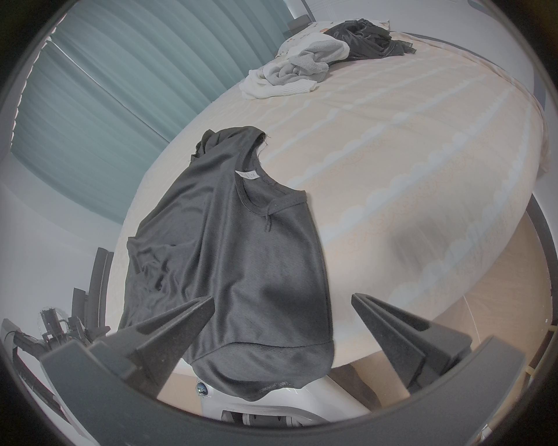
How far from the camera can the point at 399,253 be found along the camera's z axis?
0.095m

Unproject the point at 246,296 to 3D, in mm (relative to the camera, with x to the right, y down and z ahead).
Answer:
(-31, 71, 136)

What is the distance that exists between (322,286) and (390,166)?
13.2cm

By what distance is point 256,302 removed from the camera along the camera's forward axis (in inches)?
5.06

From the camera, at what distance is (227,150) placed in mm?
251

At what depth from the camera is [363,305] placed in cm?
7.4

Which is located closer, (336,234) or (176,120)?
(336,234)

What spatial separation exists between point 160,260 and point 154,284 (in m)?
0.051

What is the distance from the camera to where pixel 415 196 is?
102 millimetres

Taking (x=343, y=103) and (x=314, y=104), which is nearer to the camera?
(x=343, y=103)

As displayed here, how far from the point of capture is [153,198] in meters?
0.487

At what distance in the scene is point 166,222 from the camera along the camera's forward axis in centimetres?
30.4

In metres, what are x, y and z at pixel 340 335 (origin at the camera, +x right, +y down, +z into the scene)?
(0.048, 0.087, 0.094)

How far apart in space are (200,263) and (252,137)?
0.724 feet

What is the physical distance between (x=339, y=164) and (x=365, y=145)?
0.133ft

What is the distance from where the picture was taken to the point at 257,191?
188mm

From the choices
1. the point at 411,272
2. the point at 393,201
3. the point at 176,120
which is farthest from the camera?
the point at 176,120

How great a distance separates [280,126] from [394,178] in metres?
0.210

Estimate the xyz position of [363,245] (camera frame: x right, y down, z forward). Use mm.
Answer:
(69, 18, 112)

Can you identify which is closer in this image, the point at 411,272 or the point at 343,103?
the point at 411,272

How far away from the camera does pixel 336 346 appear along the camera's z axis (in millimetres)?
93

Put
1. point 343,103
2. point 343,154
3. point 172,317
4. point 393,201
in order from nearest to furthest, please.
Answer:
1. point 172,317
2. point 393,201
3. point 343,154
4. point 343,103

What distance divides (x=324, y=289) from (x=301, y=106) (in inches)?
12.08
